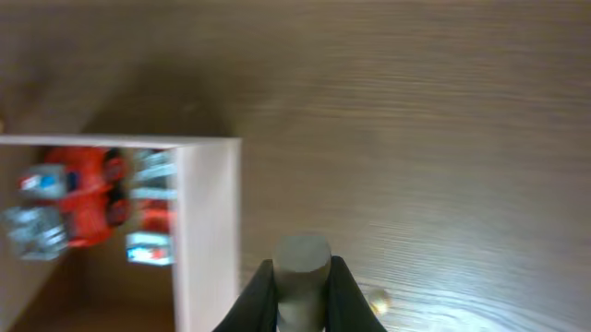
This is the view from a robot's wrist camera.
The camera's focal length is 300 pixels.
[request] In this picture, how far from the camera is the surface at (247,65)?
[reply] 27.5cm
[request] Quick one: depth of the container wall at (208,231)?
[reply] 23.6cm
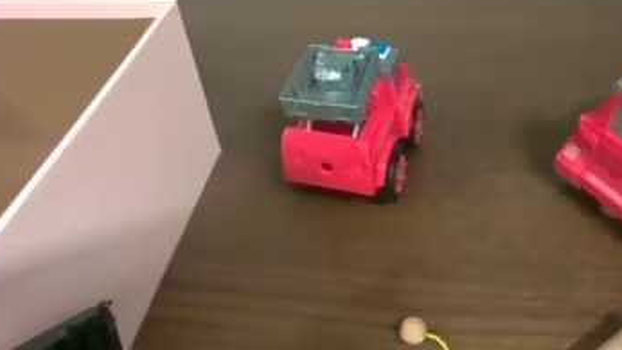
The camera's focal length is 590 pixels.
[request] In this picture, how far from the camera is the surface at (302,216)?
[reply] 32.6cm
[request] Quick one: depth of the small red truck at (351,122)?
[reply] 27.9cm
